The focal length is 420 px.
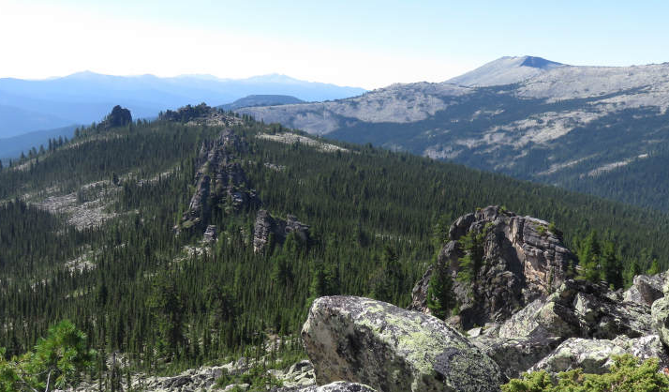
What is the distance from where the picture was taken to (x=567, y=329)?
22313 millimetres

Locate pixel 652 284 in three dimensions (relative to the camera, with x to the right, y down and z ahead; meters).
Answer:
(22.12, 6.18, 26.60)

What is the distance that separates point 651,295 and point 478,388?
1964cm

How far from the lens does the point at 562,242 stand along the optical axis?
58.5 m

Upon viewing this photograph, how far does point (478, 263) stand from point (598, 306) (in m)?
43.9

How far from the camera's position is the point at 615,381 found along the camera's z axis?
11.3 m

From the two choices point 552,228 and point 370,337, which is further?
point 552,228

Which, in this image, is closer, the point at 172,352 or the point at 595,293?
the point at 595,293

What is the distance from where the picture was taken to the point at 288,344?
2867 inches

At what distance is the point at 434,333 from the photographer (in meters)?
16.5

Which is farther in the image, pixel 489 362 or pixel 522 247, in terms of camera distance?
pixel 522 247

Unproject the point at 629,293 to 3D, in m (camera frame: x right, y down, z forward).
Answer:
(23.14, 7.65, 30.17)

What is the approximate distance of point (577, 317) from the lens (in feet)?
75.2

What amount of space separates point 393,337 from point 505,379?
4.61 m

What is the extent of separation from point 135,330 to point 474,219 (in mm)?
66718

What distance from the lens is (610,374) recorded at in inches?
456

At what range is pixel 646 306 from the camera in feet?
77.2

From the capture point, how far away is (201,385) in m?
53.9

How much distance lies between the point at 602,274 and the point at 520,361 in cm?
6101

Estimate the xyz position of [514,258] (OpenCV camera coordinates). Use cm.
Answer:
(2836, 992, 6245)

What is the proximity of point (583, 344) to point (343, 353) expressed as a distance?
35.5 feet

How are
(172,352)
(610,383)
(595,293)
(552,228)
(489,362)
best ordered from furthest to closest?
(172,352) > (552,228) > (595,293) > (489,362) > (610,383)

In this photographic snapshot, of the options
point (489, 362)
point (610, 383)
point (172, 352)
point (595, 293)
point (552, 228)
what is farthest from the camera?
point (172, 352)
